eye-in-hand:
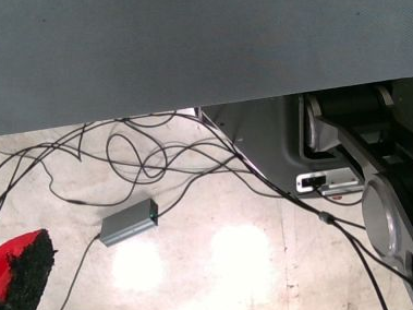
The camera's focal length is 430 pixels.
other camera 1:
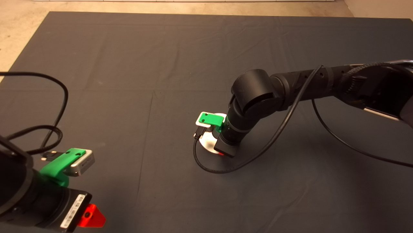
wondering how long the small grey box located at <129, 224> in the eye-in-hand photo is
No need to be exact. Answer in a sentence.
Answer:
The estimate for the length of the small grey box located at <129, 224> in the eye-in-hand photo is 22 cm.
